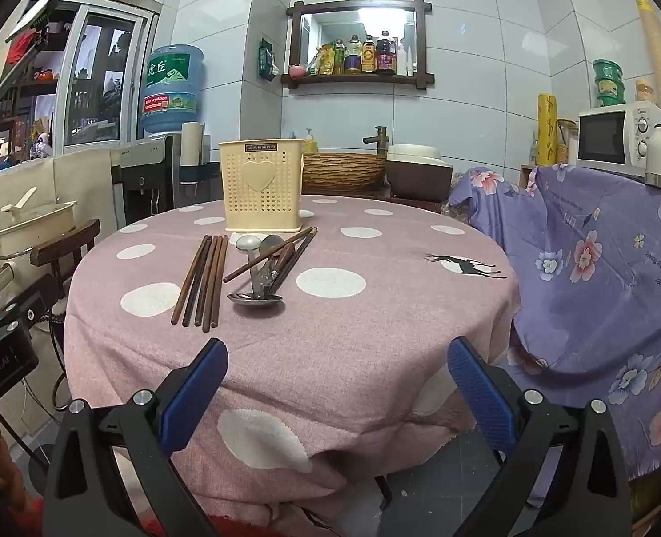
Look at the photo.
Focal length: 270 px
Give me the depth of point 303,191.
~98.8 cm.

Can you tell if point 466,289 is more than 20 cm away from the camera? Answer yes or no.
Yes.

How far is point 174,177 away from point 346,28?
~114.9 cm.

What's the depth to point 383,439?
~16.9 cm.

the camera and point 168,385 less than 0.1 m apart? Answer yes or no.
Yes.

